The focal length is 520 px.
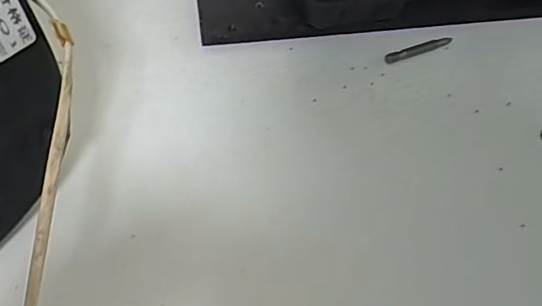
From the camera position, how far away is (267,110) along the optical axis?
309 millimetres

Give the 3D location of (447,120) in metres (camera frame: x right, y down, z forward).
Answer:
(0.105, -0.019, 0.310)

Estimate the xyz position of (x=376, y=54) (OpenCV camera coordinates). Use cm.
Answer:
(6.8, -6.4, 33.5)

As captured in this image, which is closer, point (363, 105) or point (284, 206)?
point (284, 206)

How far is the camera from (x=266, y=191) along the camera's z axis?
282 millimetres

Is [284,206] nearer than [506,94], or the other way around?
[284,206]

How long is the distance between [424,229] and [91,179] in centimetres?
17.9

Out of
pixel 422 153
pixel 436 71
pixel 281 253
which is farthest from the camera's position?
pixel 436 71

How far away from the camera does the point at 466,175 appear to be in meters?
0.290

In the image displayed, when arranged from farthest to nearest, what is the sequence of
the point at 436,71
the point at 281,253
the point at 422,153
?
the point at 436,71 → the point at 422,153 → the point at 281,253

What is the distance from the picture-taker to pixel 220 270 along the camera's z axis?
0.842 ft

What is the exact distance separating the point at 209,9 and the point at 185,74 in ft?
0.161

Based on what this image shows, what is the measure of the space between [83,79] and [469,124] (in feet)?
0.767

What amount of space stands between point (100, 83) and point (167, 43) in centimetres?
5.0

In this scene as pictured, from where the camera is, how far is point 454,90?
0.323 m

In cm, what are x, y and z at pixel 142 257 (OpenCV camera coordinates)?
(-6.4, 5.2, 25.9)

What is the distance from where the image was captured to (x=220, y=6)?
34.1 cm

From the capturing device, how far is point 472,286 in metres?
0.253

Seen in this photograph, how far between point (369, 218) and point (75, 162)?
163mm

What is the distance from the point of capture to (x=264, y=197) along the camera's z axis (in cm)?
28.0

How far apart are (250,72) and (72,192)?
12.6 cm

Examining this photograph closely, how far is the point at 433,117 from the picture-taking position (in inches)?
12.26
